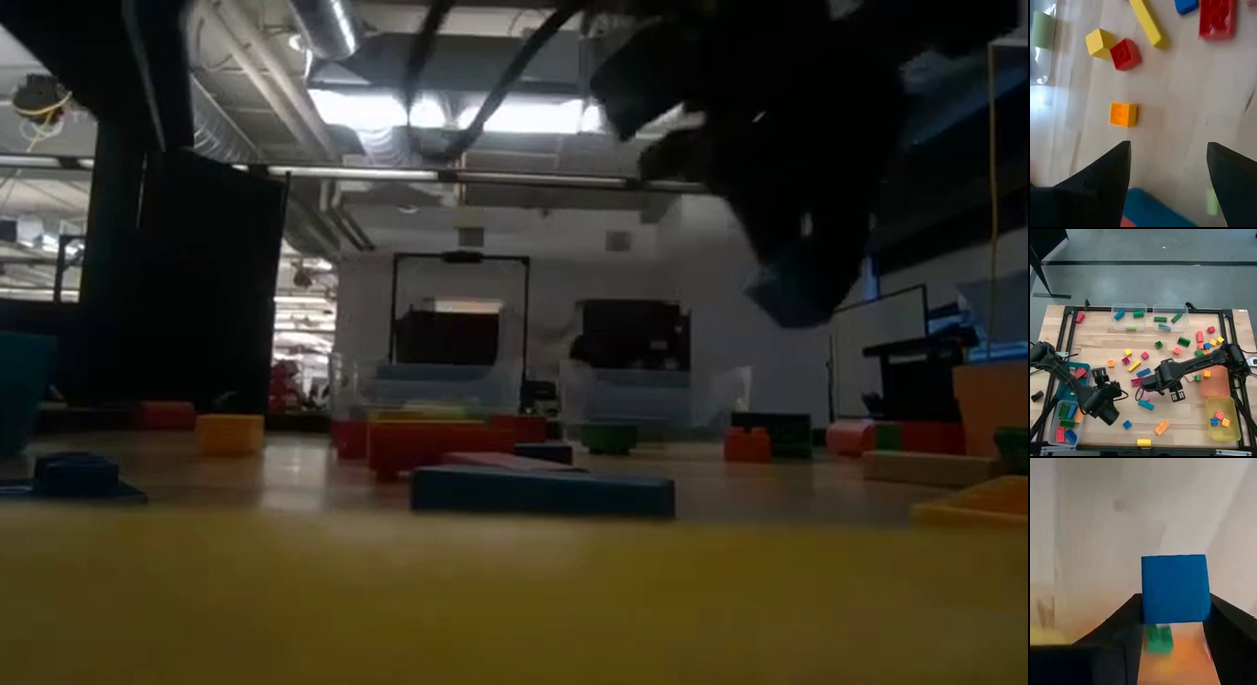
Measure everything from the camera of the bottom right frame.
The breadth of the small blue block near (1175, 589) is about 0.029 m.
